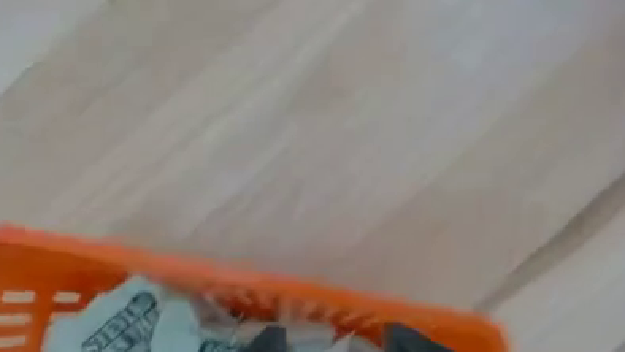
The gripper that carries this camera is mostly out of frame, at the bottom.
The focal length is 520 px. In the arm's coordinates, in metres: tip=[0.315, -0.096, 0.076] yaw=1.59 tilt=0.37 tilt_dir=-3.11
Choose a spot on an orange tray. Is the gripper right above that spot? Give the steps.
Orange tray: pixel (10, 270)
Where the gripper would land: (318, 317)
Offset right in the image ≈ -0.092 m
Offset up in the image ≈ 0.015 m
Image right, in the arm's axes = (cos(yaw), sin(yaw)) = (cos(1.59), sin(1.59)) = (-0.019, 1.000)
Image up, in the arm's axes = (-sin(yaw), cos(yaw)) = (-1.000, -0.019)
Move = offset right × image right + offset up × image up = -0.092 × (-0.019, 1.000) + 0.015 × (-1.000, -0.019) = (-0.013, -0.092) m
Goal = tip + move = (0.315, -0.096) + (-0.013, -0.092) = (0.302, -0.188) m
Length of the move = √((-0.013)² + (-0.092)²) = 0.093 m
Lined up (within 0.02 m)? 0.093 ≥ 0.02, so no
